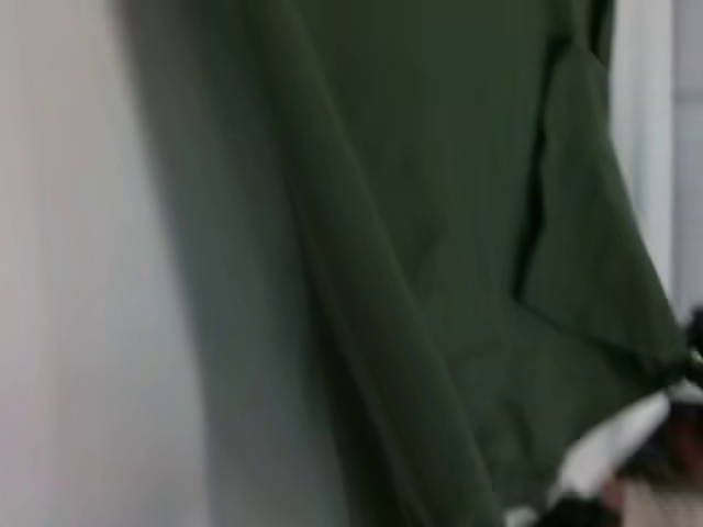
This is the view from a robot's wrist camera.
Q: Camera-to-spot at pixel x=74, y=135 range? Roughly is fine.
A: 17 centimeters
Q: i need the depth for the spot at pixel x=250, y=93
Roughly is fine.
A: 22 centimeters
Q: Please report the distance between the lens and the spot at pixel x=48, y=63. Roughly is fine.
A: 17 centimeters
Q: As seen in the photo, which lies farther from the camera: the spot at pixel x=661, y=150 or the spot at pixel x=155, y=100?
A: the spot at pixel x=661, y=150
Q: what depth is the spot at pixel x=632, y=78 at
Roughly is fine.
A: 65 centimeters
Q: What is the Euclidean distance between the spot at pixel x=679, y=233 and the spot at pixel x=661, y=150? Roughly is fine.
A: 12 centimeters
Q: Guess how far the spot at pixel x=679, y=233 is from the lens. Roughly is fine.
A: 84 centimeters
